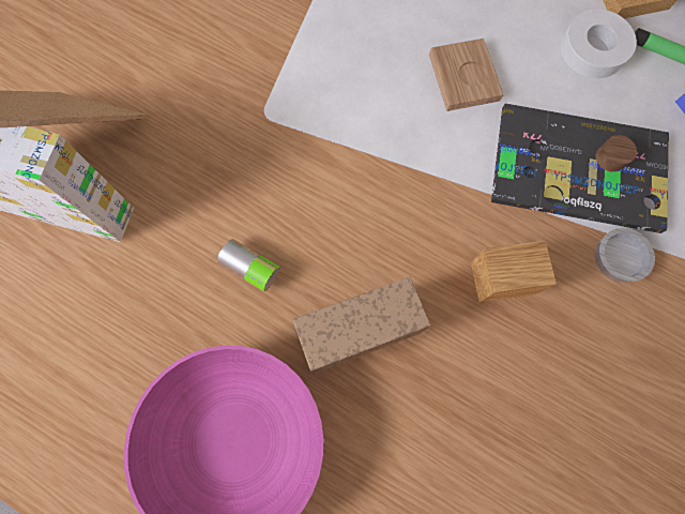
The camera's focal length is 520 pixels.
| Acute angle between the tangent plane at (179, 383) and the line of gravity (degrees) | 34 |
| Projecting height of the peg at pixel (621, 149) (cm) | 1.8 |
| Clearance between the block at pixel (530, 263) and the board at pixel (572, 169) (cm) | 4.7 |
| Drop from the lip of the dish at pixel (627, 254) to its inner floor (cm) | 1.0 |
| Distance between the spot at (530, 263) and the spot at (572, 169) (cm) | 12.8 |
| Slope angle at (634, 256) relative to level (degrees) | 0 |
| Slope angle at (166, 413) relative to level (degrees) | 48 |
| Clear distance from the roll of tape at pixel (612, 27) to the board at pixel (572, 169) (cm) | 5.4 |
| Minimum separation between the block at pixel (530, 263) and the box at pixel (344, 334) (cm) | 6.2 |
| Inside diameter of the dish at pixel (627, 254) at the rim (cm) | 4.1 |
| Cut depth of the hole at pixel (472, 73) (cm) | 0.3 |
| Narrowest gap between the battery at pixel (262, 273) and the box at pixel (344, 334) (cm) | 4.2 |
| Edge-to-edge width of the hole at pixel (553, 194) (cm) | 1.9 |
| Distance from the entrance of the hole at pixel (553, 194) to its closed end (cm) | 0.4 |
